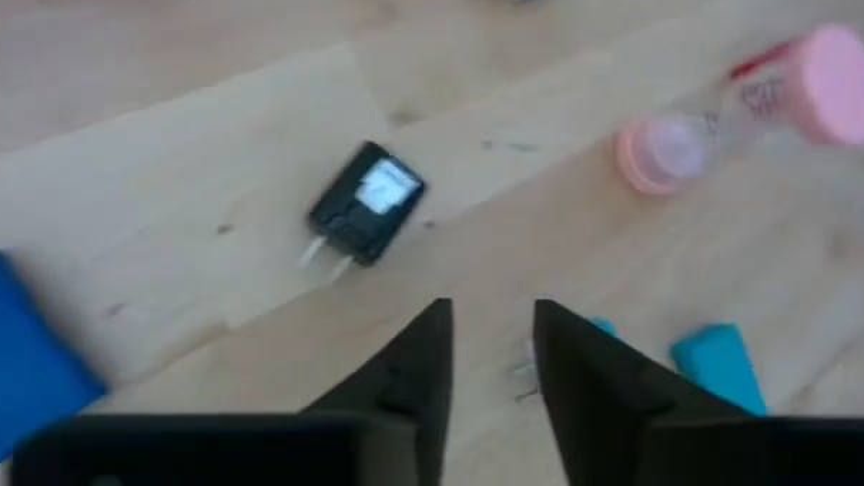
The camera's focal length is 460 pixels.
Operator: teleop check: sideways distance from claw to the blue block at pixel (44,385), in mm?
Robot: 137mm left.
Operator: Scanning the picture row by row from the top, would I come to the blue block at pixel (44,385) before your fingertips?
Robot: No.
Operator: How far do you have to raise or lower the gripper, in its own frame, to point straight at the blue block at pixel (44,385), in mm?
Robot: 38mm down.
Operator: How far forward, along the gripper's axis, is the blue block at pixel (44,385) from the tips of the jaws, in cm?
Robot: 2.2cm.
